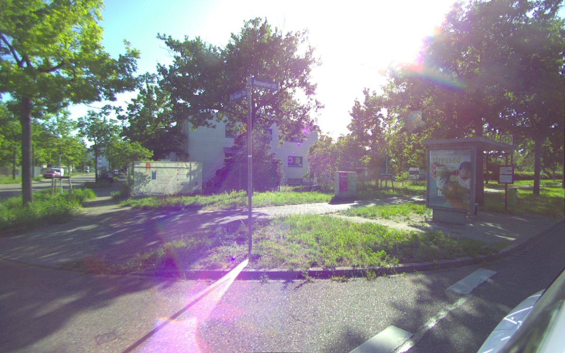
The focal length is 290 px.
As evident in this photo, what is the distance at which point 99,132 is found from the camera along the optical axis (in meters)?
26.8

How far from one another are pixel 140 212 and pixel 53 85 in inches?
158

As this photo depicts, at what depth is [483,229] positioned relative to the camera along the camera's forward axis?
7.78m

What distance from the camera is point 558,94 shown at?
40.0ft

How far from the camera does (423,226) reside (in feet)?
26.3

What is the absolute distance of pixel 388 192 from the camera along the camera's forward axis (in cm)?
1801

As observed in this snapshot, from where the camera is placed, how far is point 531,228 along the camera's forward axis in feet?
26.6

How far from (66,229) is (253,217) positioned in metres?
4.56

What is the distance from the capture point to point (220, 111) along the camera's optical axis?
14227 millimetres

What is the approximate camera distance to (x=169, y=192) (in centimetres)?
1450

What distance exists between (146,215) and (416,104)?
11811 mm

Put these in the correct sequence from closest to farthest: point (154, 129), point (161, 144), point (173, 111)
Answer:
point (173, 111) → point (161, 144) → point (154, 129)

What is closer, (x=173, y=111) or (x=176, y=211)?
(x=176, y=211)

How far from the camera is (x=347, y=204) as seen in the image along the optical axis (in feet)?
40.6

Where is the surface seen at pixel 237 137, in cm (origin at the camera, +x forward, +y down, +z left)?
(2040, -242, 288)

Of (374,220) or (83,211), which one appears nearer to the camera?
(374,220)

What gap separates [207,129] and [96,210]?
19.9 metres

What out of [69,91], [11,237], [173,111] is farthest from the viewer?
[173,111]

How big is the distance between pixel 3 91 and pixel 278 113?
9.28 metres

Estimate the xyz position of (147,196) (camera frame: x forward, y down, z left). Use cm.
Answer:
(1317, 101, 590)

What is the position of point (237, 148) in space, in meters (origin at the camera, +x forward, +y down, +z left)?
(20.51, -1.62, 2.90)

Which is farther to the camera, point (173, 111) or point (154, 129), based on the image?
point (154, 129)

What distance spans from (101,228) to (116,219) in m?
1.13
